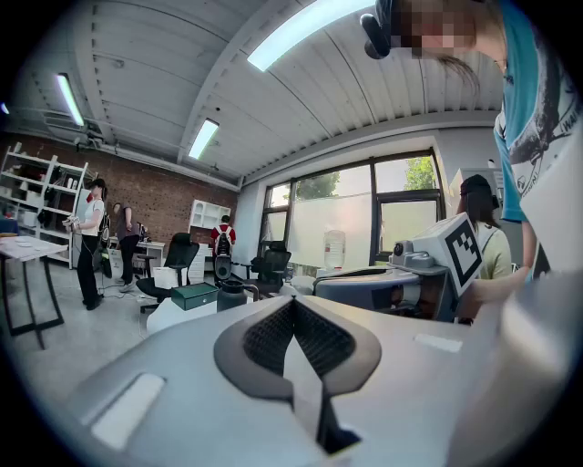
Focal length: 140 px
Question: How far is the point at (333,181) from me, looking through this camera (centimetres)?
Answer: 238.3

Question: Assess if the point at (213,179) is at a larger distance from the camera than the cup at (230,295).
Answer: yes

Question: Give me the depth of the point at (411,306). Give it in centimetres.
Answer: 10.4

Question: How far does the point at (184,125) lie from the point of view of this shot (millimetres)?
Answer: 1646

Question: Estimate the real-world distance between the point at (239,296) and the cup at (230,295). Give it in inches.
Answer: 1.5

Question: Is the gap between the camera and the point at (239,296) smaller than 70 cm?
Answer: yes

